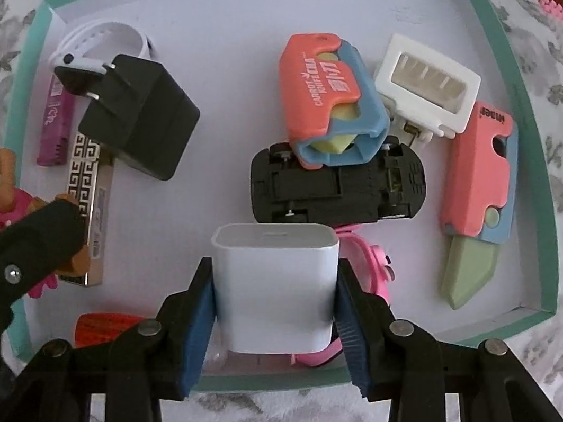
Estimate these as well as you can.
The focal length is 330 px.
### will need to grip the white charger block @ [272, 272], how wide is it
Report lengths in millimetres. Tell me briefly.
The white charger block @ [272, 272] is roughly 40 mm across.

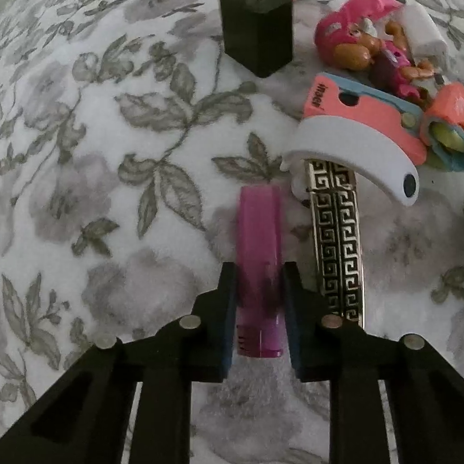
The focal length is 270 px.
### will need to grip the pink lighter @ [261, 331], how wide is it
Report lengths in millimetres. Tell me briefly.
The pink lighter @ [261, 331] is roughly 18 mm across.

